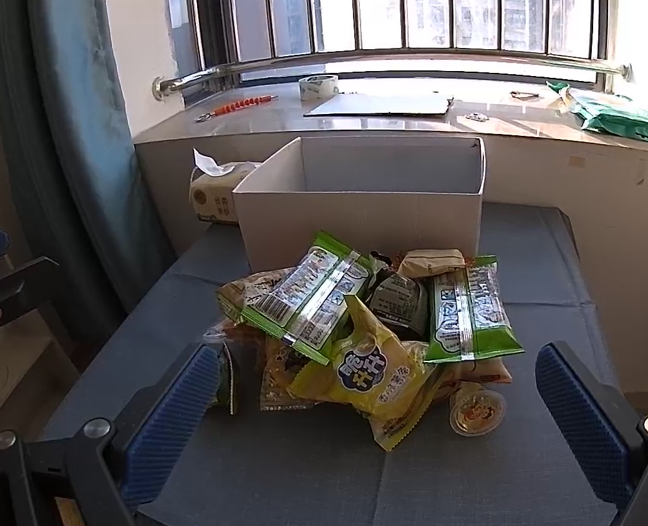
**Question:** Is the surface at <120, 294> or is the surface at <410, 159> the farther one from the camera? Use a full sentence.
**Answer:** Ranking the surface at <120, 294> and the surface at <410, 159> by depth, the farther comes out as the surface at <120, 294>.

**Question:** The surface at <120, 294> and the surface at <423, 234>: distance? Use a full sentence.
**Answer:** The distance separating the surface at <120, 294> and the surface at <423, 234> is roughly 74.3 cm.

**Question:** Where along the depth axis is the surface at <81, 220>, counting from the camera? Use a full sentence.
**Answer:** From the lens, the surface at <81, 220> is about 72.5 cm away.

